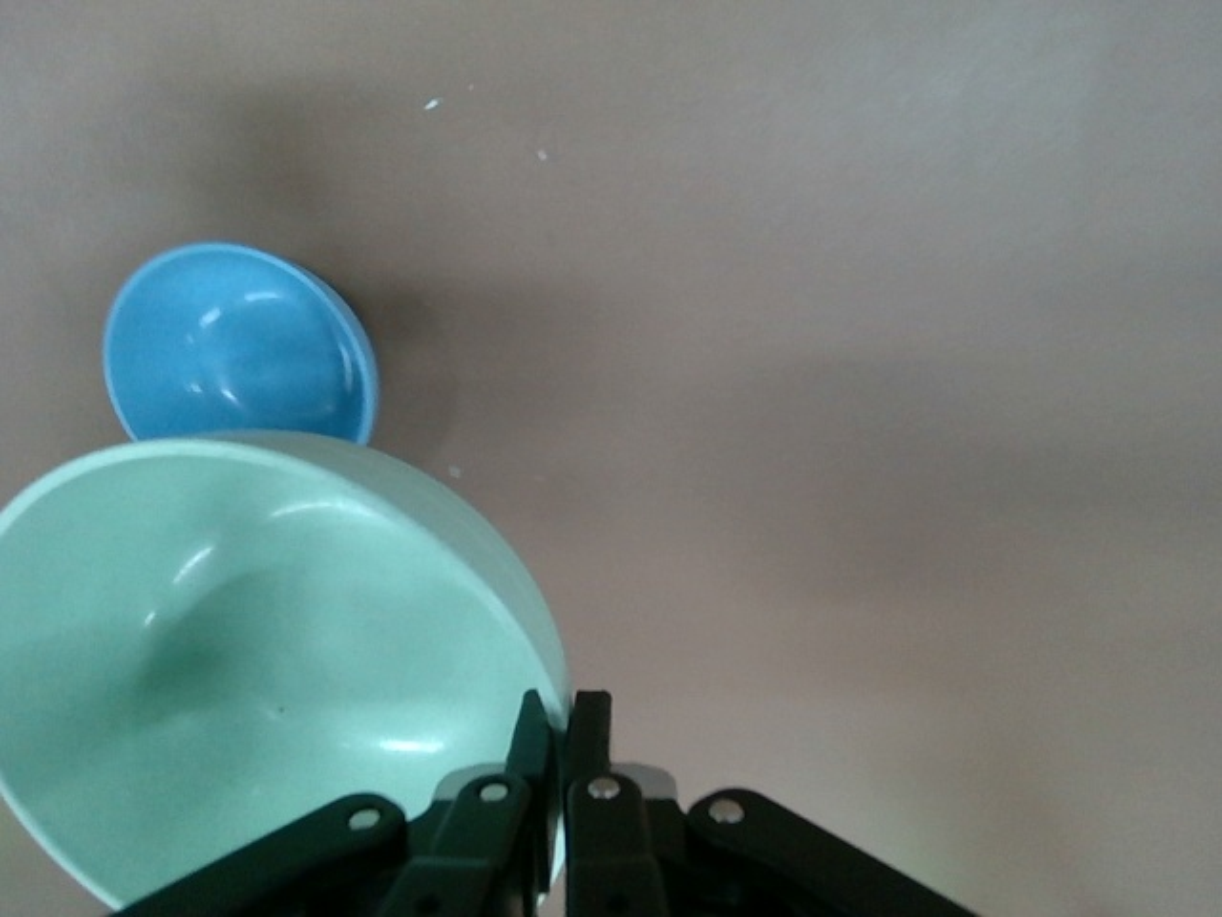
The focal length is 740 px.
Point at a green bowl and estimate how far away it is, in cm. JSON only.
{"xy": [260, 625], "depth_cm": 18.9}
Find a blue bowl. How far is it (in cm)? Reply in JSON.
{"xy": [226, 339], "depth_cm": 37.2}
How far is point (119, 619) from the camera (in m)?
0.17
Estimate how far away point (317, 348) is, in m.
0.38
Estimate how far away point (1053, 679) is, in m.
0.44
